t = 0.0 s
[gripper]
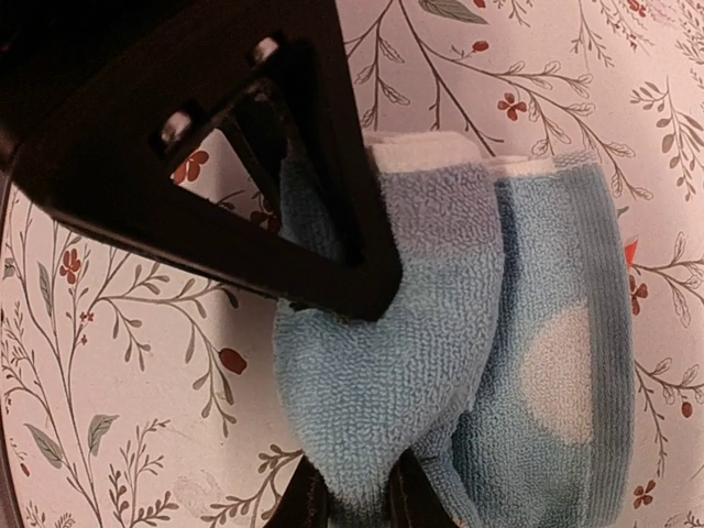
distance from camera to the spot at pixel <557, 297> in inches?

4.4

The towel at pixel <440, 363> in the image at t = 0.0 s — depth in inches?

3.3

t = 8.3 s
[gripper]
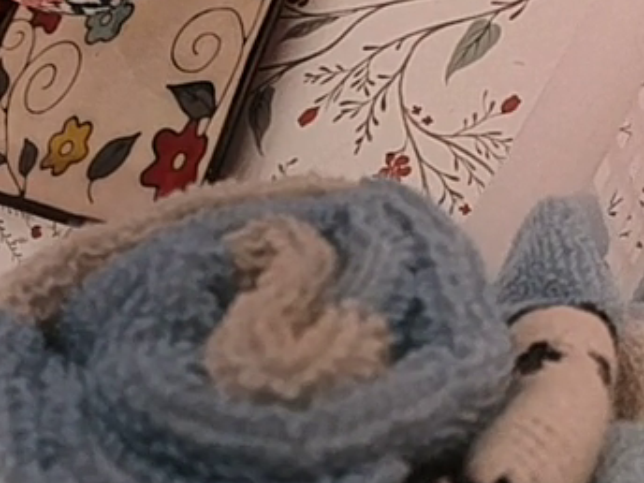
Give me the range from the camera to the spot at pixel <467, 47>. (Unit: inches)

9.6

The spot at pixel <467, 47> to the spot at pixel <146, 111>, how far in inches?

5.9

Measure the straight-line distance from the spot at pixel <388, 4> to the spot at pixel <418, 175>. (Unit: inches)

3.3

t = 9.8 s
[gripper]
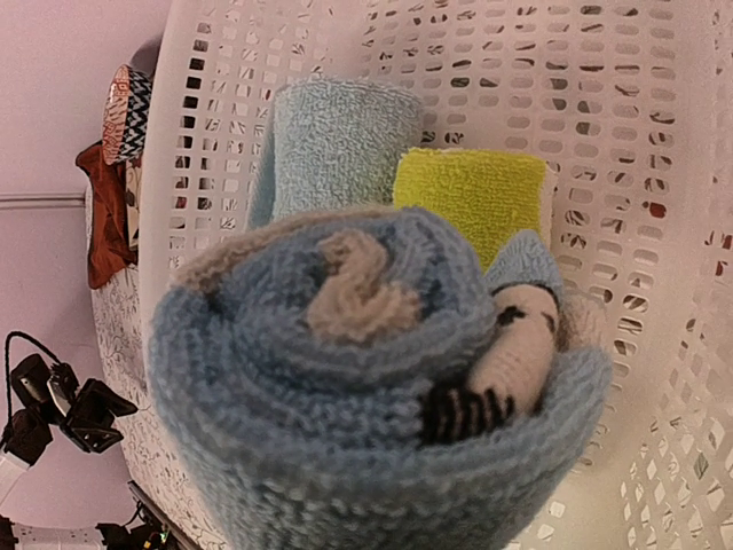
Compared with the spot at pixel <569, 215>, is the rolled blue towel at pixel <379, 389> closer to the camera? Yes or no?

yes

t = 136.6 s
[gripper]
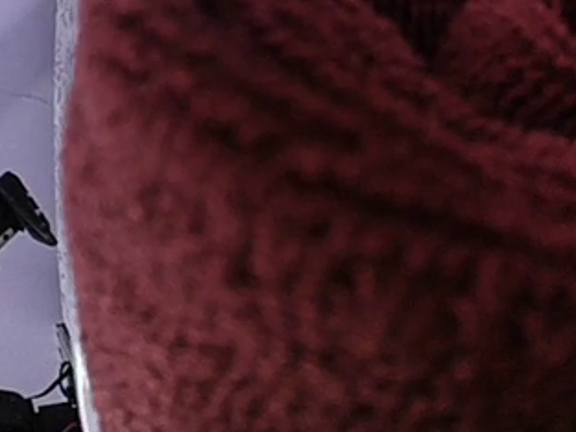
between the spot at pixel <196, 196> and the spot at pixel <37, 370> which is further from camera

spot at pixel <37, 370>

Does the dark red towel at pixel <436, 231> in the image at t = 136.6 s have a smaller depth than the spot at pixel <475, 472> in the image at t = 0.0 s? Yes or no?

yes

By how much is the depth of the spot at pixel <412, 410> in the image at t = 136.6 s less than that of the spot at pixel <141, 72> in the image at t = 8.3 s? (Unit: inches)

10.4

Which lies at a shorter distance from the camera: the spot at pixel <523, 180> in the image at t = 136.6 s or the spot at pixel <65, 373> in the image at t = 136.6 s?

spot at pixel <523, 180> in the image at t = 136.6 s

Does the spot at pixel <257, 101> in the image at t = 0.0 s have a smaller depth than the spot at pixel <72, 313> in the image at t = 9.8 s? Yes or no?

yes

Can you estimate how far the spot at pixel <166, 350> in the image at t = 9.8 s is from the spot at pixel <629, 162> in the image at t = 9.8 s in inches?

6.5

